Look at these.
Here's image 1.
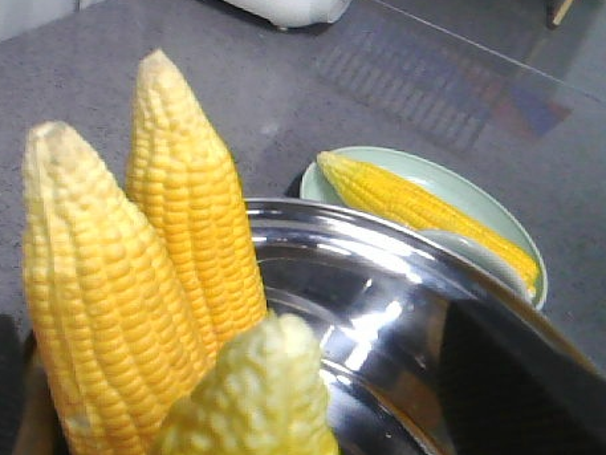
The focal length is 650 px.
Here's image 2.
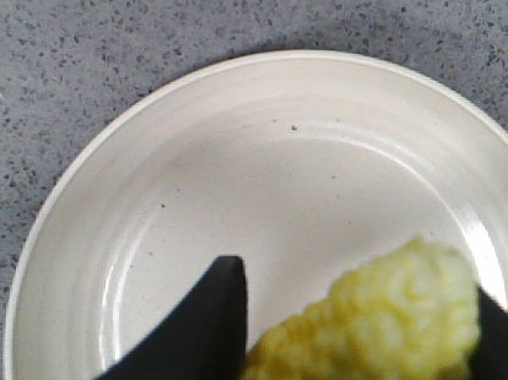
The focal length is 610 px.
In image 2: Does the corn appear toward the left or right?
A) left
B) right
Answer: B
